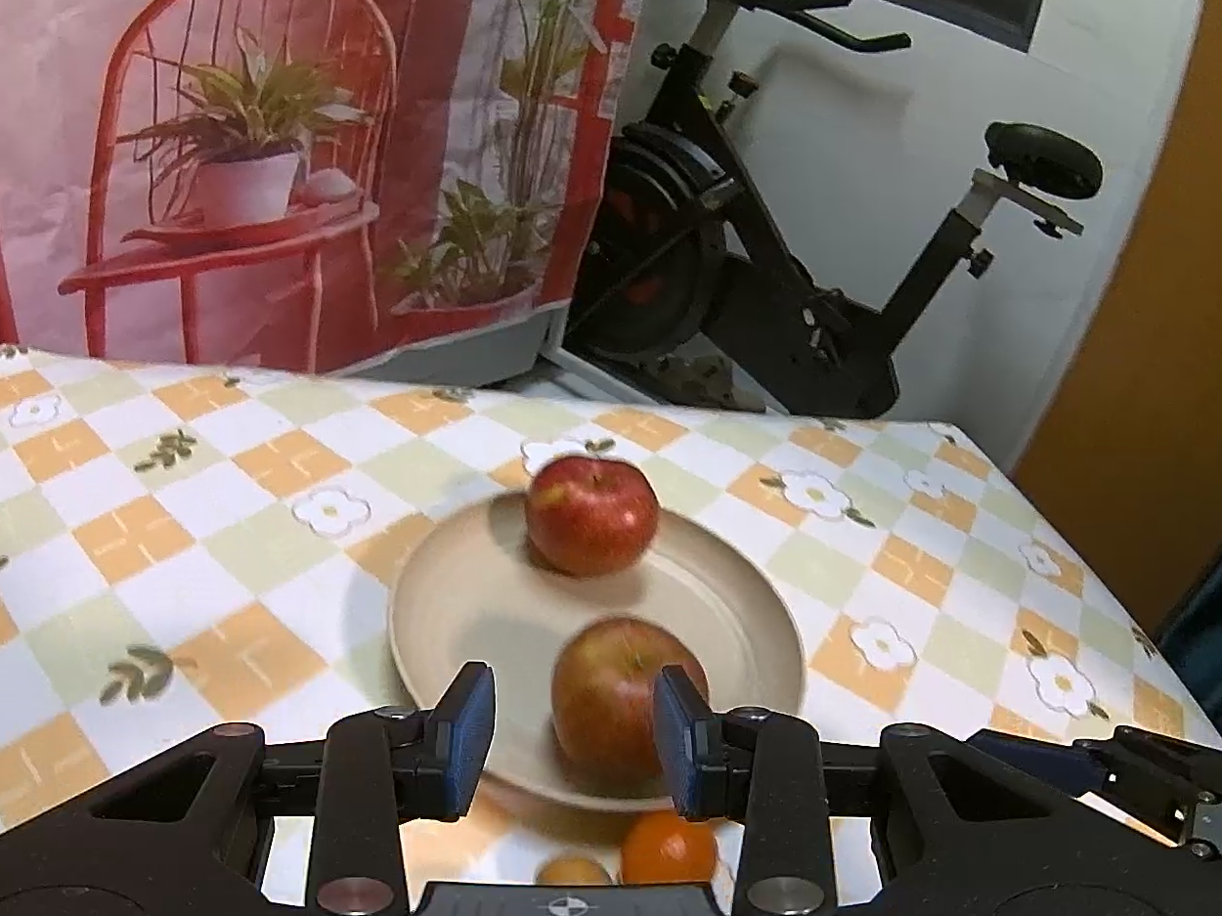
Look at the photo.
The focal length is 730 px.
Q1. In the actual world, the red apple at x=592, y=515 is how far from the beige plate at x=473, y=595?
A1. 70 mm

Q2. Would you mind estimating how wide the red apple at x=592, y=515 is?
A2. 65 mm

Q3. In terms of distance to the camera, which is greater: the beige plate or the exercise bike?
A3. The exercise bike

